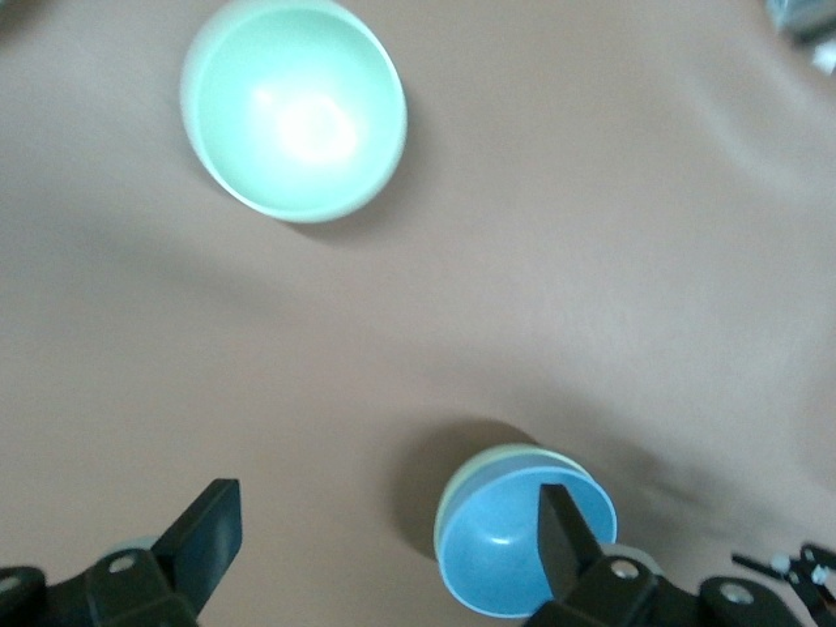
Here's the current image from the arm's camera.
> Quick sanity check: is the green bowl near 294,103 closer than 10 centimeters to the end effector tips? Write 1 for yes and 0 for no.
0
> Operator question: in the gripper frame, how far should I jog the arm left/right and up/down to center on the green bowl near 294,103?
left 8.1 centimeters / up 19.7 centimeters
